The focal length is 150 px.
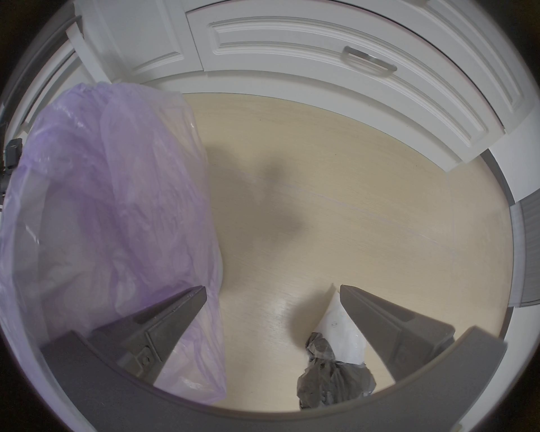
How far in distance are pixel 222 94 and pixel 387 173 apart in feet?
1.652

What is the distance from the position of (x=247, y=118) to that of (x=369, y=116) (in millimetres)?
309

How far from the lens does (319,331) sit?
17.2 centimetres

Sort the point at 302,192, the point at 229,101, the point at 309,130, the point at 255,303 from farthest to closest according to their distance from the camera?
1. the point at 229,101
2. the point at 309,130
3. the point at 302,192
4. the point at 255,303

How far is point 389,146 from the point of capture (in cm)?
29.0

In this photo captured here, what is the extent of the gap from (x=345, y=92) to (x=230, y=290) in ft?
1.548

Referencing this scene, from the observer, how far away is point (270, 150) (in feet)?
0.943

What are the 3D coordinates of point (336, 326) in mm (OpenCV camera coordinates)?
(89, 149, 156)

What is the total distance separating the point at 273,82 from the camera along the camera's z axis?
0.947ft

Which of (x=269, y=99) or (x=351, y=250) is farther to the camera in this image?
(x=269, y=99)

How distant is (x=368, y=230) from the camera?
0.238 meters

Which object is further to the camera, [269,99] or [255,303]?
[269,99]

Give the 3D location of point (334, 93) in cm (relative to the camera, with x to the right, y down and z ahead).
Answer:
(15.2, -29.1, 26.3)

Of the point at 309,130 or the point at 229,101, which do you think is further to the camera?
the point at 229,101

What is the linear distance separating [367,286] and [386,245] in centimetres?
8.5

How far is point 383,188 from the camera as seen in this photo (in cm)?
26.0

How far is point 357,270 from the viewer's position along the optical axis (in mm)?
220

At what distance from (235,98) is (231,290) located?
478 millimetres

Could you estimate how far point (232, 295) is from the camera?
216 millimetres

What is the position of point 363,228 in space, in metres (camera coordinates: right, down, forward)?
(0.171, 0.022, 0.239)

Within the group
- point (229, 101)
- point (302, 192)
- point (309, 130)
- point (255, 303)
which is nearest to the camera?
point (255, 303)

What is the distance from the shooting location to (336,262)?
0.741 ft

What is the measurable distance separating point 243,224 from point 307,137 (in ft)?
0.769
